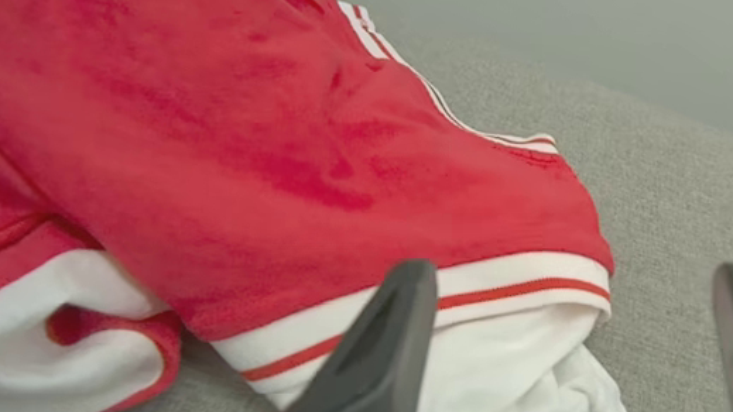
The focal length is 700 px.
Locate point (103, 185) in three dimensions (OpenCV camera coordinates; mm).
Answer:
(-61, -4, 184)

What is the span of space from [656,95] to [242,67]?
1.951ft

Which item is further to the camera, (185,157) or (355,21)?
(355,21)

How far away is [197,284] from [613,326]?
0.14 m

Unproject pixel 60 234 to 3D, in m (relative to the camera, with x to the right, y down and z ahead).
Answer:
(-0.072, 0.007, 0.187)

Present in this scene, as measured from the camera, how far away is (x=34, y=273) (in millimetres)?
172

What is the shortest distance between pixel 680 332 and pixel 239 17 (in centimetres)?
18.6

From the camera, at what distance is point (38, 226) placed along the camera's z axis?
0.19 metres

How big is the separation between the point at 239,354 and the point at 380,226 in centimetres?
5.2

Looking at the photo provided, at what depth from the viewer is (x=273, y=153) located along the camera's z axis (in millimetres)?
215

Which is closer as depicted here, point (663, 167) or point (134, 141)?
point (134, 141)

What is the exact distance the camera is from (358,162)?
23.0 centimetres

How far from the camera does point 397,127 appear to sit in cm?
24.4

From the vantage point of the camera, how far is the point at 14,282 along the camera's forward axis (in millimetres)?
167

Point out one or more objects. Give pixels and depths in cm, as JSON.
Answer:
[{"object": "garment", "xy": [105, 157], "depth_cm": 18.9}]

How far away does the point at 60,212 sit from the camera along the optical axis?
189 mm

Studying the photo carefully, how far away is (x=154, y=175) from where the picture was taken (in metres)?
0.19

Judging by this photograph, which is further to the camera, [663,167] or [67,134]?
[663,167]
